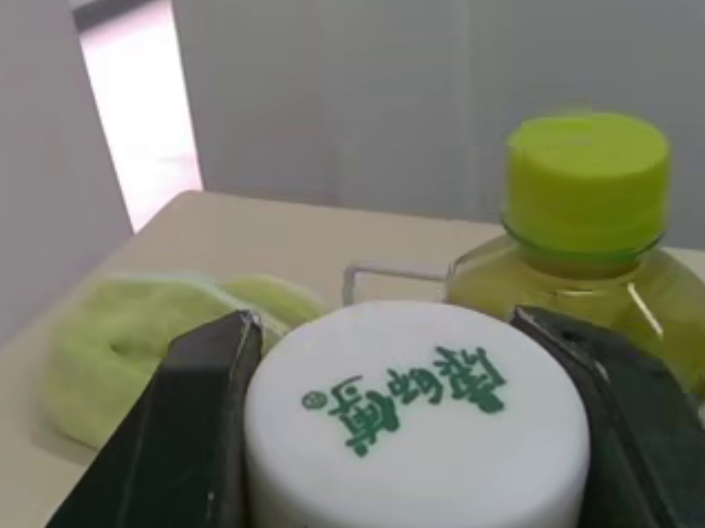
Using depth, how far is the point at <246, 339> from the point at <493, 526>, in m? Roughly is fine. 0.03 m
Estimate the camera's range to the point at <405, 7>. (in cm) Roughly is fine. 88 cm
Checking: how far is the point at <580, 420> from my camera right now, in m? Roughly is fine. 0.08 m
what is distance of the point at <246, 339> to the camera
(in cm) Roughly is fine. 9 cm
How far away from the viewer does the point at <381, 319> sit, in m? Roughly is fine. 0.09 m
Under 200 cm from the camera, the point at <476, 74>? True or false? true
